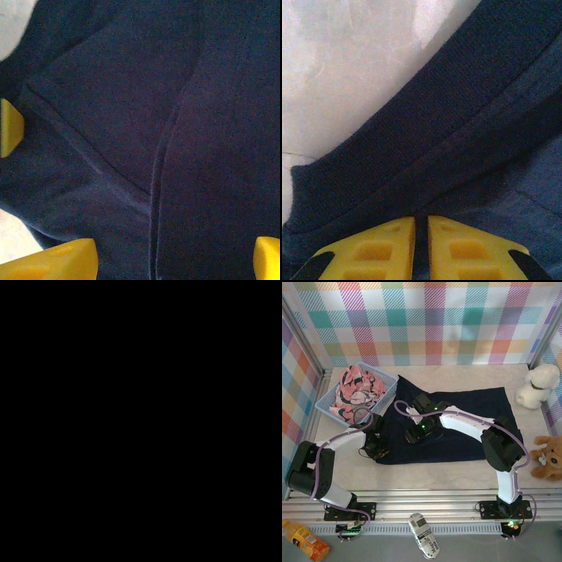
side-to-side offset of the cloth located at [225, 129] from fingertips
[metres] Right: 0.028 meters
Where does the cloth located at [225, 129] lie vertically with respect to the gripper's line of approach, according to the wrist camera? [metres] Up: 0.025 meters
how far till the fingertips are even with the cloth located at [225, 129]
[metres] 0.061 meters
